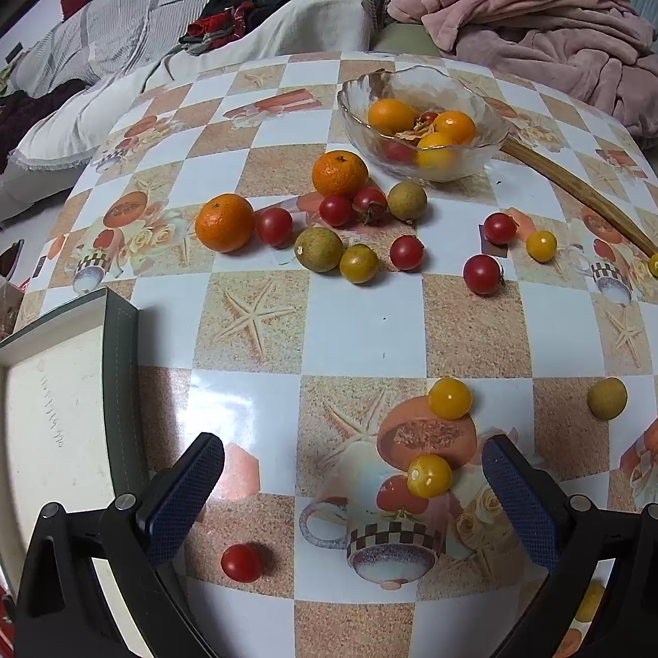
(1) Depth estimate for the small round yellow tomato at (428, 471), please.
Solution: around 131 millimetres
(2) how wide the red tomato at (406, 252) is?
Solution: around 20 millimetres
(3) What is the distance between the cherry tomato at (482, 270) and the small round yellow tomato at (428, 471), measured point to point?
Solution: around 110 millimetres
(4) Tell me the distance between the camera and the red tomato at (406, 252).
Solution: around 169 millimetres
